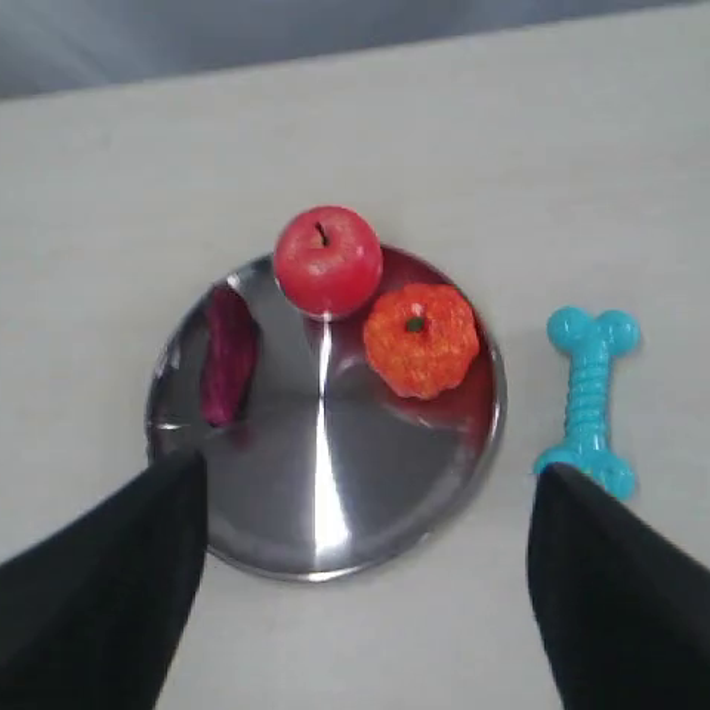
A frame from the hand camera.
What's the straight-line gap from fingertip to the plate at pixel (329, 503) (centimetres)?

approximately 38.9 cm

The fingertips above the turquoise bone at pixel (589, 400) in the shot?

no

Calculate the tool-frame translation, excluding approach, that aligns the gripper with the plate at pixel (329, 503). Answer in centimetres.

left 1.5 cm, down 21.5 cm

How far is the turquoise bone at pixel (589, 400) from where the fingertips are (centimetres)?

approximately 39.1 cm

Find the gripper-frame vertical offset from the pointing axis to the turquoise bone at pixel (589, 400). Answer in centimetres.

down 14.0 cm

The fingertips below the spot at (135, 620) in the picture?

no

